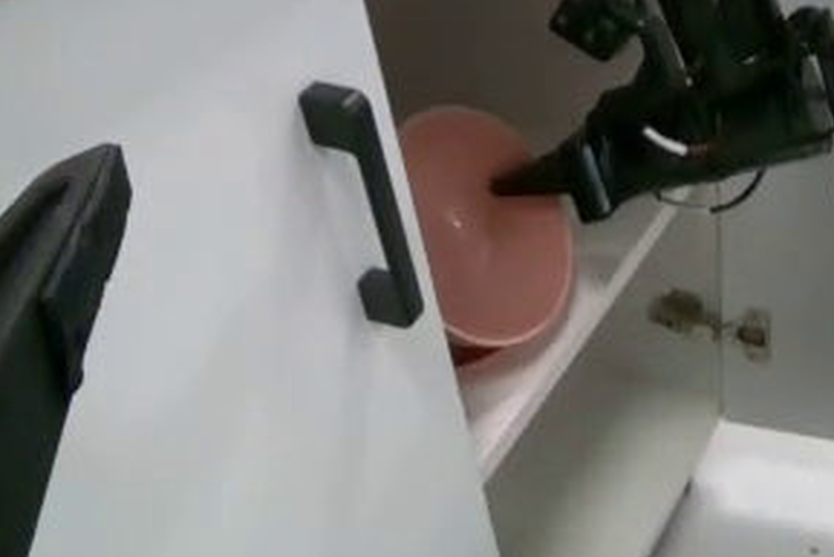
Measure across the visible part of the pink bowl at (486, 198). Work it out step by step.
Actual size ≈ 15.0 cm
Opposite edges: (465, 112), (523, 341)
Apparent size = sqrt((523 - 465)^2 + (341 - 112)^2) = 236 px
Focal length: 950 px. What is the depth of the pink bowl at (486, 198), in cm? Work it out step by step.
Depth = focal length * actual size / apparent size = 950 * 15.0 / 236 = 60.4 cm
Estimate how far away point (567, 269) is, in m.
0.590
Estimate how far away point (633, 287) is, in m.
0.841
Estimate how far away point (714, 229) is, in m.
0.771
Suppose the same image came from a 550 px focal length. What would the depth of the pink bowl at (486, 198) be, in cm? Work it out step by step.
Depth = focal length * actual size / apparent size = 550 * 15.0 / 236 = 35.0 cm
